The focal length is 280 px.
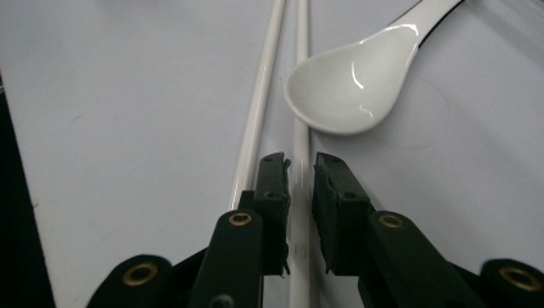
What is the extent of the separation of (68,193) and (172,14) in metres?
0.114

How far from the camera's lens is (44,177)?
135 mm

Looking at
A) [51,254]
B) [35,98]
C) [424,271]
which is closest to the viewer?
[424,271]

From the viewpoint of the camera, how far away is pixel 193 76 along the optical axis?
147 mm

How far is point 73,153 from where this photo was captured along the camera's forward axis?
13.9 centimetres

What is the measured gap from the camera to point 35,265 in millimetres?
121

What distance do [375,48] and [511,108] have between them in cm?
6.4

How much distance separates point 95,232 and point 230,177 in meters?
0.064

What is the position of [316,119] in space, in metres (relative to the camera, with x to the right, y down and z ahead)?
(0.017, -0.013, 0.109)

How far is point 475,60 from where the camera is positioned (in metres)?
0.131

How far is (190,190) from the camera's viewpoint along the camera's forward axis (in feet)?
0.406

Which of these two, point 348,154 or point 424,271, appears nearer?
point 424,271

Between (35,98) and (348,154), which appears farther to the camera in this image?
(35,98)

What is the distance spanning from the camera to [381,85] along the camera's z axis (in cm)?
12.5

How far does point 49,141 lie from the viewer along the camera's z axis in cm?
14.3

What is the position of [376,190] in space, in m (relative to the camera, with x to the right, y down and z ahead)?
(0.043, 0.015, 0.114)

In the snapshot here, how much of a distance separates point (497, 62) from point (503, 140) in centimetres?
4.0

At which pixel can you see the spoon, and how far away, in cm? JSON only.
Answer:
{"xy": [349, 84], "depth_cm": 12.8}
